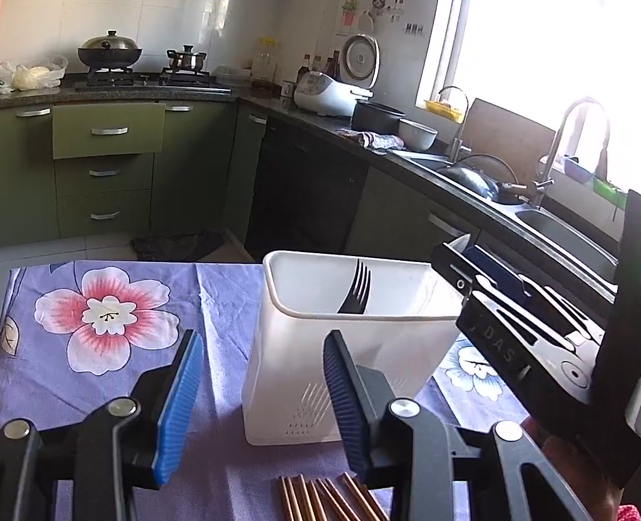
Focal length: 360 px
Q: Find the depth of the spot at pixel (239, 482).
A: 23.3 cm
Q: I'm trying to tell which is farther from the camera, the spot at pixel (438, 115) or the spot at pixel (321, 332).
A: The spot at pixel (438, 115)
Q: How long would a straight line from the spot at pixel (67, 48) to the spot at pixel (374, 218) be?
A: 176.7 cm
